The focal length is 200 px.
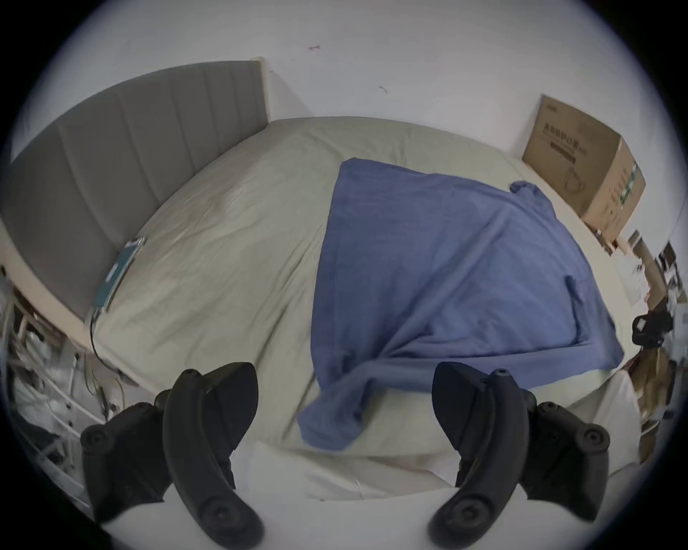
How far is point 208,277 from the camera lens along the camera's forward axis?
219 millimetres

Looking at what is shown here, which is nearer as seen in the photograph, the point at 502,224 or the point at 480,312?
the point at 480,312

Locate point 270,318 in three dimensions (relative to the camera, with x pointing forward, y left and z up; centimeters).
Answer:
(19.1, 7.3, -4.2)

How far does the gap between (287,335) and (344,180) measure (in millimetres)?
300

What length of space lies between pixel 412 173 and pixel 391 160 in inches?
2.97

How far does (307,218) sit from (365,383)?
23.1 centimetres

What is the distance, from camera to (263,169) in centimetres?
40.2

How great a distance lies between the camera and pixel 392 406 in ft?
0.483

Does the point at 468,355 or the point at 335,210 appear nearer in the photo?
the point at 468,355

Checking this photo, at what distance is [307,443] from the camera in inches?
4.92

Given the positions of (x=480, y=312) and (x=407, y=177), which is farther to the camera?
(x=407, y=177)

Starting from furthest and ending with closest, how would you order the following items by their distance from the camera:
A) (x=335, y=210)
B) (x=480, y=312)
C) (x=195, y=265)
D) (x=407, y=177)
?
(x=407, y=177), (x=335, y=210), (x=195, y=265), (x=480, y=312)

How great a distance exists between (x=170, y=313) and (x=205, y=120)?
601 mm

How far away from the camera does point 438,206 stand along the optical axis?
324 mm

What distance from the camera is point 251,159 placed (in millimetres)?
452

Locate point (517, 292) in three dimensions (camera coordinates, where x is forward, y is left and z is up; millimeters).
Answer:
(215, -239, -22)

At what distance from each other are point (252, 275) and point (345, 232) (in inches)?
5.22

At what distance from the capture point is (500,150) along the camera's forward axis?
790 mm

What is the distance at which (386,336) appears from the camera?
184mm

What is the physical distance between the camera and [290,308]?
199 millimetres

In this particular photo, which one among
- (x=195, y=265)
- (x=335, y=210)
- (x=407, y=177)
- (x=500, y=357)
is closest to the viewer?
(x=500, y=357)

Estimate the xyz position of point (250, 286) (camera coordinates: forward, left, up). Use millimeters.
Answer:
(213, 105, -12)

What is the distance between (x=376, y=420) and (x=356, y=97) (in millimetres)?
1169
